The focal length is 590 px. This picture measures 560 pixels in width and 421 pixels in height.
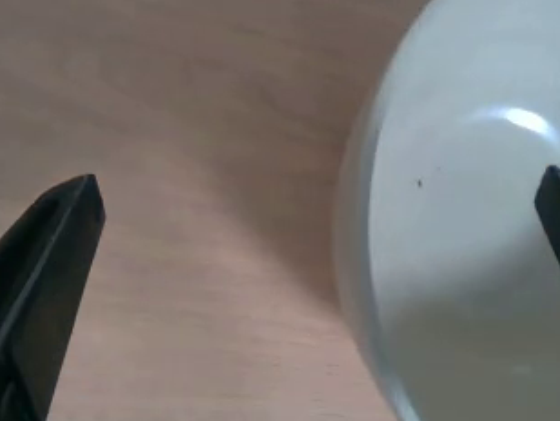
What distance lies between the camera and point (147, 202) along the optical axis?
177mm

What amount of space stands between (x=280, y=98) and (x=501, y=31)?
6.8 cm

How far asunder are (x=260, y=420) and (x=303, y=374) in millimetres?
19

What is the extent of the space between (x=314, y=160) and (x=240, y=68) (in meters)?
0.037

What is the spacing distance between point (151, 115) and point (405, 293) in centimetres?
9.5

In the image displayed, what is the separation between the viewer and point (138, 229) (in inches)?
6.92

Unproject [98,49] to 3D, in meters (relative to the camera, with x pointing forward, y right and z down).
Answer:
(0.174, -0.053, -0.047)

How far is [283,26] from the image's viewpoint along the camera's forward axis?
0.187 meters

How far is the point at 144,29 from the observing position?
0.177 m

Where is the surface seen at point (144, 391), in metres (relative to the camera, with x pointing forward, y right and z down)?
(0.175, -0.040, 0.054)

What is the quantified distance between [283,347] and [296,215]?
4.2 centimetres

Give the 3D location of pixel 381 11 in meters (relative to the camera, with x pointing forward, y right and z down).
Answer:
(0.195, 0.033, -0.065)

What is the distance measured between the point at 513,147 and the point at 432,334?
2.65 inches

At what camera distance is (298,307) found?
18.8 centimetres

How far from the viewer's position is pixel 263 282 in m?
0.185

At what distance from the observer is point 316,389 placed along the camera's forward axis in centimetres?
18.9

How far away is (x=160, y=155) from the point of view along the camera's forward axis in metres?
0.178

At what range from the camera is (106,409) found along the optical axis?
0.172 metres
